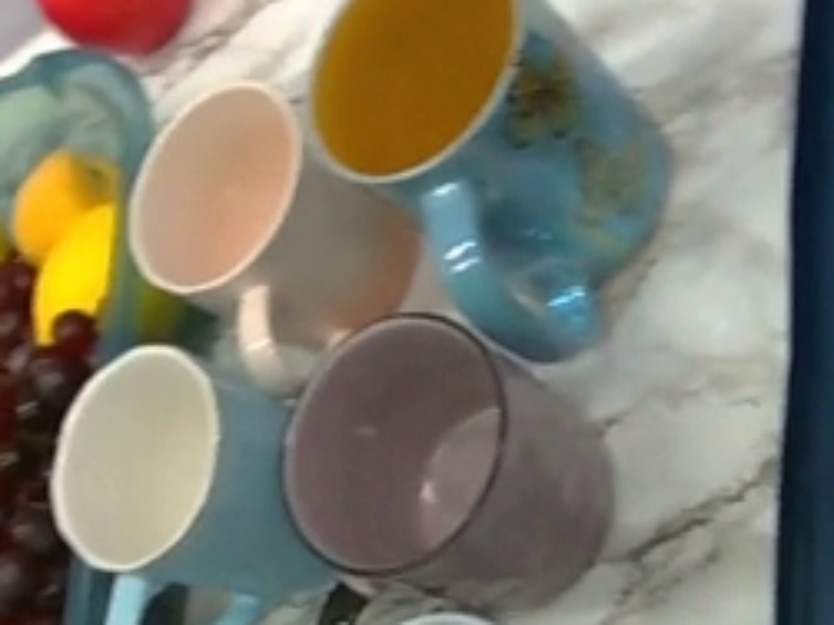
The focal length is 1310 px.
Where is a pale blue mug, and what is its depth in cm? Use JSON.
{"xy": [167, 453], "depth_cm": 49.1}
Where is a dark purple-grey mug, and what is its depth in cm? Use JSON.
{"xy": [440, 470], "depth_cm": 50.8}
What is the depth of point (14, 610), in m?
0.544
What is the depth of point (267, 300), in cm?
49.3
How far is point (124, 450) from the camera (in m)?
0.494
